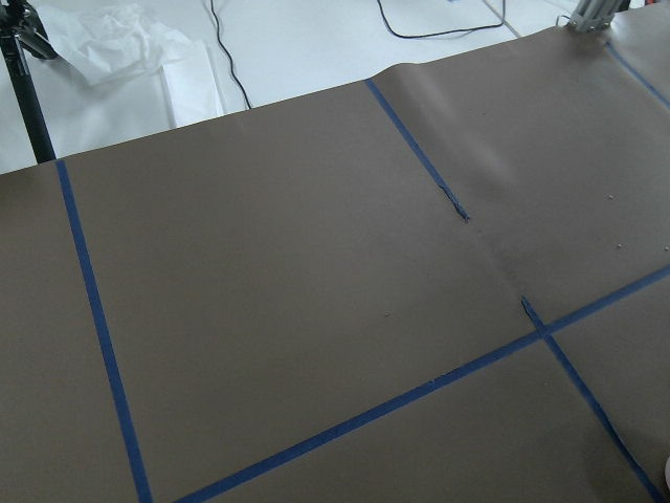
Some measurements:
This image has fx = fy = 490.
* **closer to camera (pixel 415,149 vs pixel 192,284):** pixel 192,284
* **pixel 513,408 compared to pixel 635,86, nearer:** pixel 513,408
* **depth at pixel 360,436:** 438 mm
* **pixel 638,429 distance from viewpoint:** 465 mm
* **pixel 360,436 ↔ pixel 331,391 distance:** 48 mm
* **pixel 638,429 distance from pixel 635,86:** 509 mm
